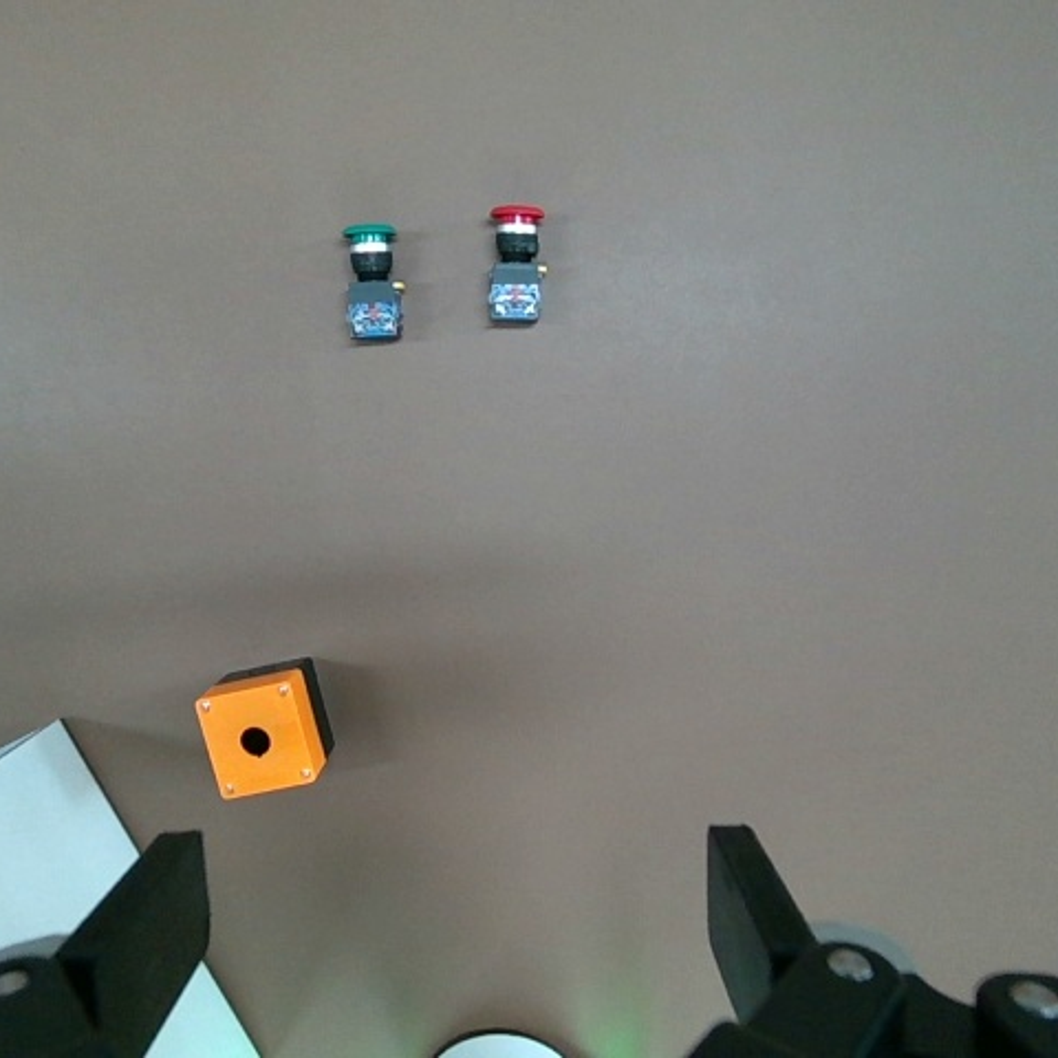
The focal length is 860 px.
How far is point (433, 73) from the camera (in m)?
0.601
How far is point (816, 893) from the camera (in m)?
0.689
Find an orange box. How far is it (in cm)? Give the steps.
Position in the image: (267, 732)
Opposite edges: (205, 746), (324, 714)
Size in the image = √((324 - 205)² + (746 - 714)²) = 123 px
Physical size ≈ 8.8 cm
Depth = focal length · physical size / size in the image = 860 · 8.8 / 123 = 61.5 cm
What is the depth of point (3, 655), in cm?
67.9
